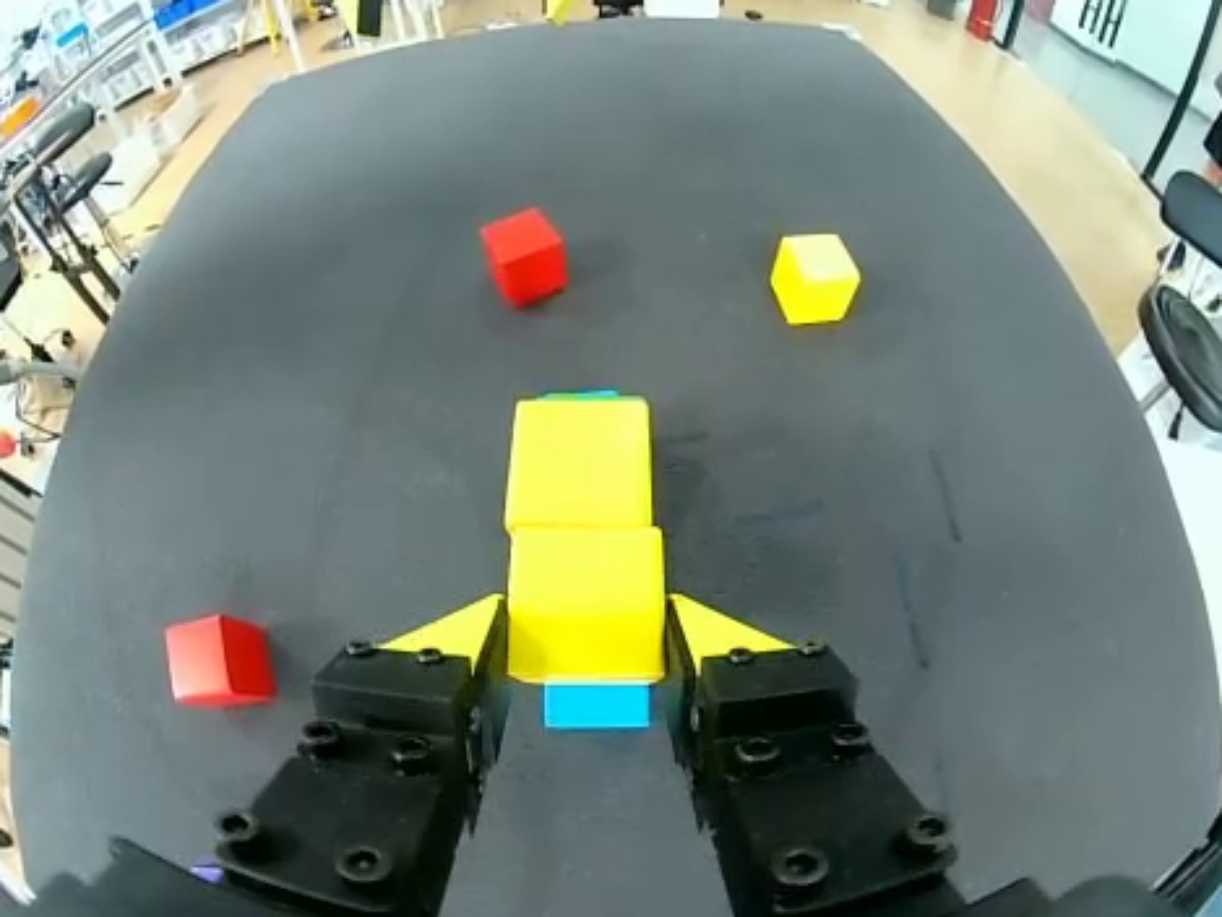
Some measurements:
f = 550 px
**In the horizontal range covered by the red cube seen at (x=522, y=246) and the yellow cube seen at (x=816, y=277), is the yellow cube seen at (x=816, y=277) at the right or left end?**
right

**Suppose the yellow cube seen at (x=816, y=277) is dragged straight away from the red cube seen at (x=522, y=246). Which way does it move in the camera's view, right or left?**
right

